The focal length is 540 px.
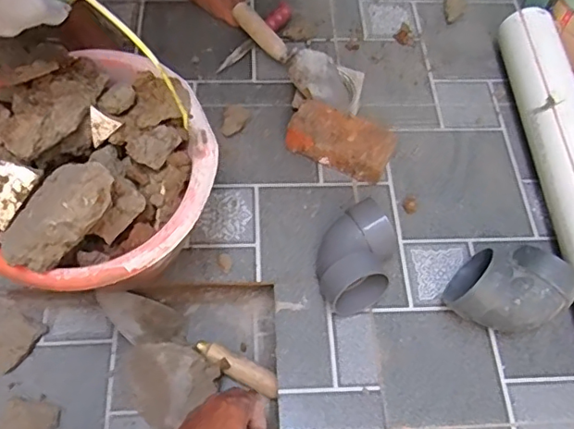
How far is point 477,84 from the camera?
921 millimetres

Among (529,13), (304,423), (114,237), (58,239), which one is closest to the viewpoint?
(58,239)

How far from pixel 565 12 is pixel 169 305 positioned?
2.584 feet

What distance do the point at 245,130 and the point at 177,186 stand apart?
27.2 cm

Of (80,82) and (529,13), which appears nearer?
(80,82)

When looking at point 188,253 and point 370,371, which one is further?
point 188,253

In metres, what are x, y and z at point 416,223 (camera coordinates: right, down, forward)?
(0.186, 0.013, 0.781)

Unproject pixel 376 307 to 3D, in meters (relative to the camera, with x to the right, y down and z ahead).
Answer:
(0.118, 0.123, 0.718)

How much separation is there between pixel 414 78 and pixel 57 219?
0.652 m

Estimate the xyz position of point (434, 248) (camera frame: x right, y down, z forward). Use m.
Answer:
(0.208, 0.048, 0.763)

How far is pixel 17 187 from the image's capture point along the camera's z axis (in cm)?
52.3

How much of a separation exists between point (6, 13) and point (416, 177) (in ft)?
1.905

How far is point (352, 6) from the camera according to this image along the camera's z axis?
1002 mm

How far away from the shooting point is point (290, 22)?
944 mm

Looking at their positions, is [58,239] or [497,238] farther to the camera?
[497,238]

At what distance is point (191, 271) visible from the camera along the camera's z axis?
28.42 inches

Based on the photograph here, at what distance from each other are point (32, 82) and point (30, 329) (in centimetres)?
35.4

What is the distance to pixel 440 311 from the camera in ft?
2.351

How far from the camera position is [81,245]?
21.92 inches

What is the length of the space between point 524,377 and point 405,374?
15.0 centimetres

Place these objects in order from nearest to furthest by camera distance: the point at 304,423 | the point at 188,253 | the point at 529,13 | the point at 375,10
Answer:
the point at 304,423 < the point at 188,253 < the point at 529,13 < the point at 375,10

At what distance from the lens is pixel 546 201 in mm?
797

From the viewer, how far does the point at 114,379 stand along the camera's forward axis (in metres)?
0.736
